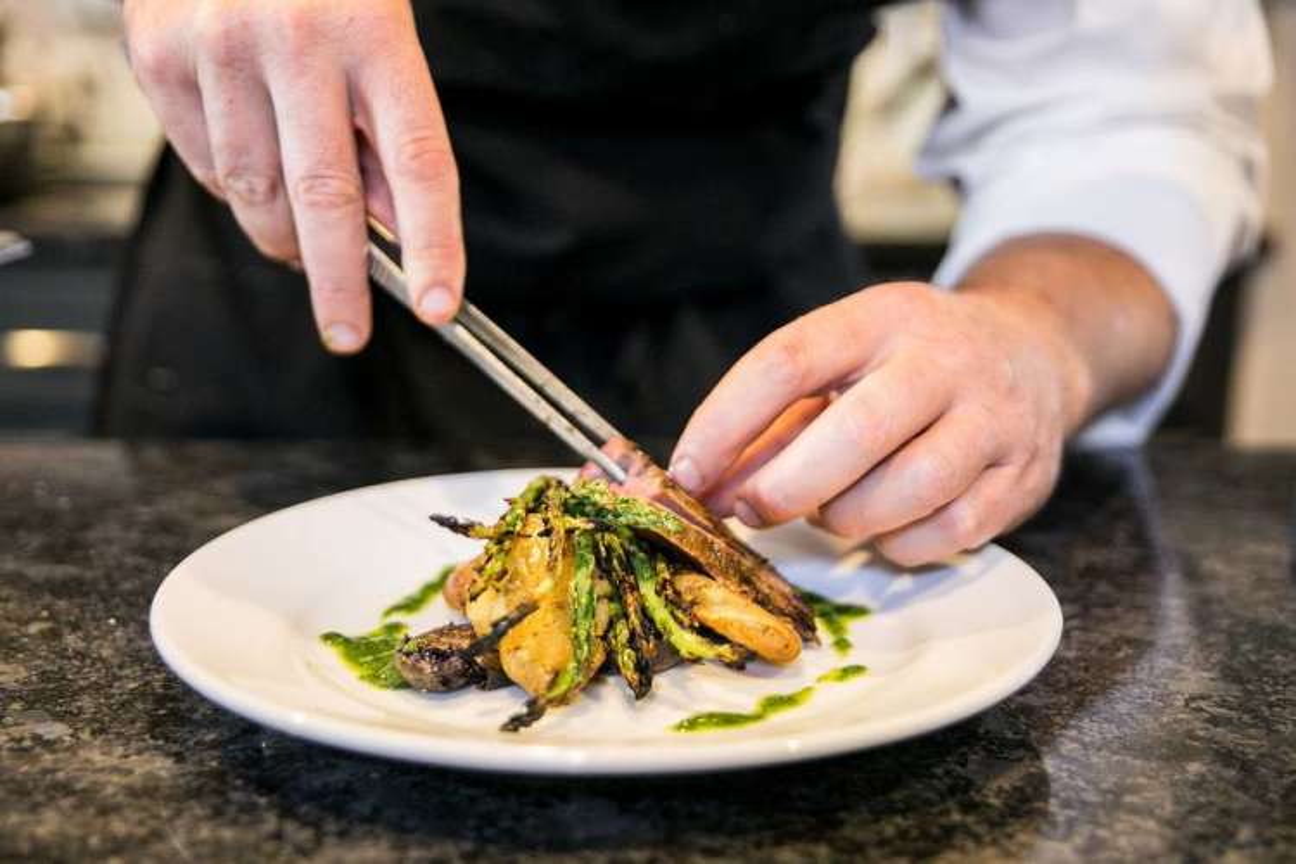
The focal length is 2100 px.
Determine whether the plated food is located at a distance greater than 30 centimetres from the camera. (Y/N)

Y

Need depth of the metal tongs from the camera. Measure in centimetres. A rough figure will do. Don't use digits.

seventy-four centimetres

Tell me if point (451, 64) is nearer to the camera than 230 centimetres. (Y/N)

Y

For the white plate at (600, 733) and point (398, 595), whose distance to the camera is larger?

point (398, 595)

Depth to point (510, 552), please. Measure in centimetres. A rough figure will do. Don't use digits.

sixty-six centimetres

What distance is point (728, 643) from the camera at in centimetres? A rough figure will do. Don't use digits.

sixty-five centimetres

